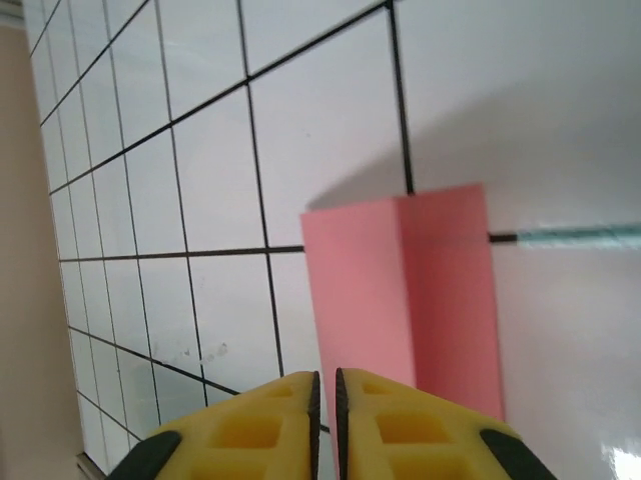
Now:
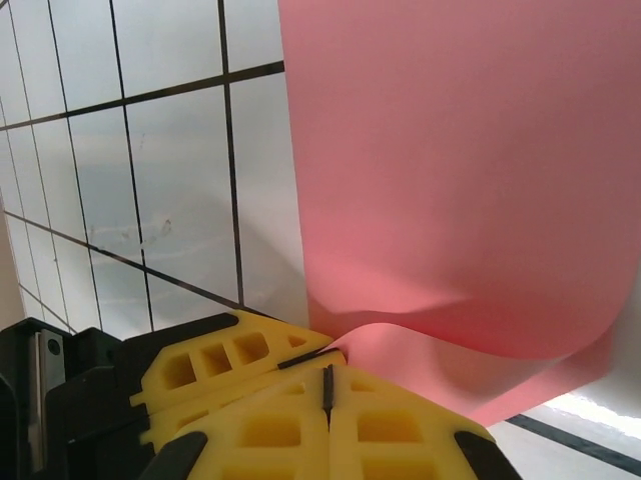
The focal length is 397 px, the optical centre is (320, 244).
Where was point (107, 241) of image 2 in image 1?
[170, 357]
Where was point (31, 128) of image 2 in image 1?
[103, 263]
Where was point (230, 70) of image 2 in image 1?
[270, 246]
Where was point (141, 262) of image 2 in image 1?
[200, 375]
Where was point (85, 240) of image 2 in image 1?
[149, 355]
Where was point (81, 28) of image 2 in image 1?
[153, 200]
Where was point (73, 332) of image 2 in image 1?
[131, 435]
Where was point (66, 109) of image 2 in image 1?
[137, 253]
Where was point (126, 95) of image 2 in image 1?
[189, 250]
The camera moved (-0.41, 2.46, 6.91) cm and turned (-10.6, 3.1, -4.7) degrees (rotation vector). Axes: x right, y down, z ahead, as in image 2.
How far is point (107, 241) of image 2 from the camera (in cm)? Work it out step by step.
Match in image 1: (170, 357)
Lens distortion: small
With the camera's turn undone = (170, 357) rotated by (10.6, -3.1, 4.7) degrees = (144, 269)
Shift in x = 144 - 107 = 37 px
Pixels from centre = 144 - 320 = -176 px
Depth = (focal length × move right - pixels from centre × move ahead) / shift = (397 × (-0.41) - (-176) × 6.91) / 37 = (-162.77 - (-1216.16)) / 37 = 1053.39 / 37 = 28.5 cm
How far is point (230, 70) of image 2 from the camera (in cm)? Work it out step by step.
Match in image 1: (270, 246)
Lens distortion: small
With the camera's turn undone = (270, 246) rotated by (10.6, -3.1, 4.7) degrees = (250, 166)
Shift in y = 166 - 70 = 96 px
Pixels from centre = 166 - 244 = -78 px
Depth = (focal length × move down - pixels from centre × move ahead) / shift = (397 × 2.46 - (-78) × 6.91) / 96 = (976.62 - (-538.98)) / 96 = 1515.6 / 96 = 15.8 cm
